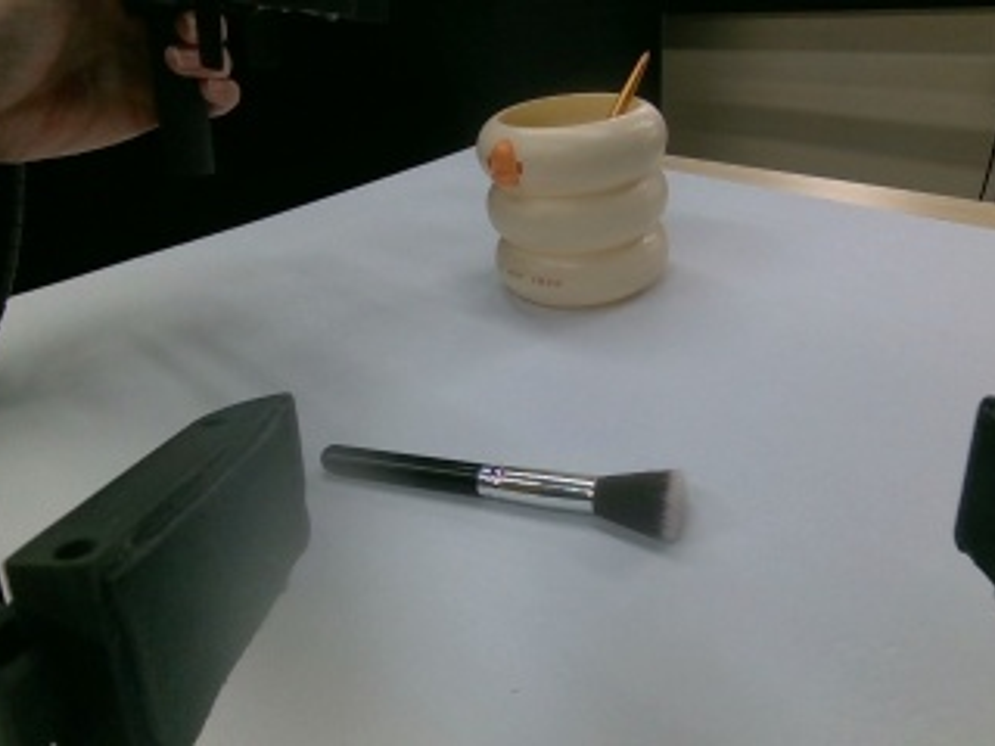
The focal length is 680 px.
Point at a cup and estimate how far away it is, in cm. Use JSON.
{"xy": [570, 160], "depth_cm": 32.9}
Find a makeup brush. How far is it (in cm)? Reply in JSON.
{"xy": [635, 501], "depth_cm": 23.0}
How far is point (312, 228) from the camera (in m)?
0.554
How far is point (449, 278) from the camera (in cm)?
43.8
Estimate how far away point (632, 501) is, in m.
0.231
